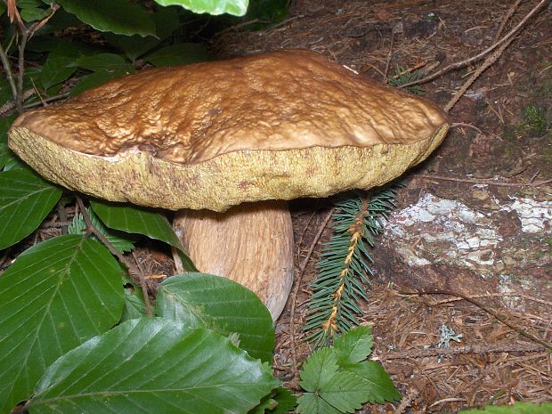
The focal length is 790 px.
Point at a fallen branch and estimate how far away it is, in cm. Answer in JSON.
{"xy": [296, 290], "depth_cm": 49.3}
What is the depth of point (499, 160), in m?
0.496
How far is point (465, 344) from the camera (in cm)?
44.1
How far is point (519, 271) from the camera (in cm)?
44.6
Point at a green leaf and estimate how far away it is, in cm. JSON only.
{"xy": [219, 310], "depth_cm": 41.2}
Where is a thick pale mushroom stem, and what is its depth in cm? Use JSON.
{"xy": [244, 247], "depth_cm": 46.4}
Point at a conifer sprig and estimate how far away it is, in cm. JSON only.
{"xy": [346, 264], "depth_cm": 46.1}
